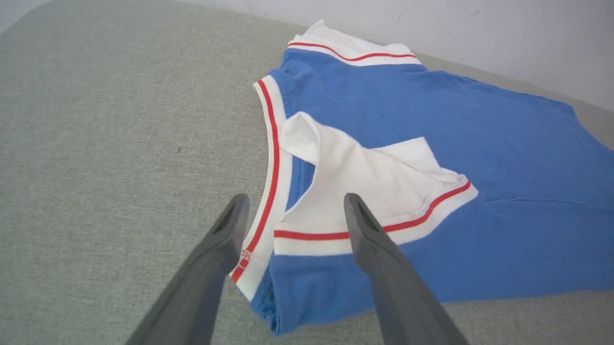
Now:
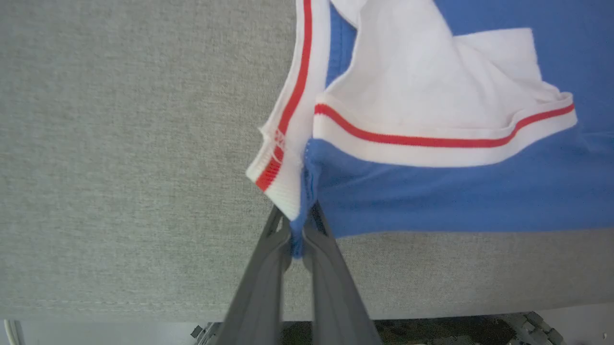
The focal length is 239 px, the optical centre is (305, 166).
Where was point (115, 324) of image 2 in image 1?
out of view
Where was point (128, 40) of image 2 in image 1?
[130, 303]
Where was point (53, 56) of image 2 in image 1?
[60, 318]
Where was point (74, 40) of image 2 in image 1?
[81, 302]
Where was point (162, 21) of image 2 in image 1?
[163, 282]
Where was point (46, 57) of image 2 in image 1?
[53, 318]
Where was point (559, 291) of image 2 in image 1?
out of view
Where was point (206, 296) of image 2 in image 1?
out of view
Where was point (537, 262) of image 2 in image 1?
out of view
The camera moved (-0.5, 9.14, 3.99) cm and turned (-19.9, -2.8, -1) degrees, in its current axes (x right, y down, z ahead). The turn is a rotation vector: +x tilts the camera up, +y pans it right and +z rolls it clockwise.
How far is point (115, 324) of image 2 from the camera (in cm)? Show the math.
Same point in image 1: out of view, so can't triangulate
Depth by eye ≈ 12.8 cm
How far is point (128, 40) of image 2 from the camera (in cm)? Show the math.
Same point in image 1: (130, 303)
Lens distortion: small
With the camera's turn undone = (130, 303) rotated by (19.9, 2.8, 1) degrees = (165, 203)
Parallax in y = 203 - 40 = 163 px
Pixels from centre = 203 - 166 = 37 px
Depth = (focal length * move down - pixels from centre * move ahead) / parallax = (239 * 9.14 - 37 * 3.99) / 163 = (2184.46 - 147.63) / 163 = 2036.83 / 163 = 12.5 cm
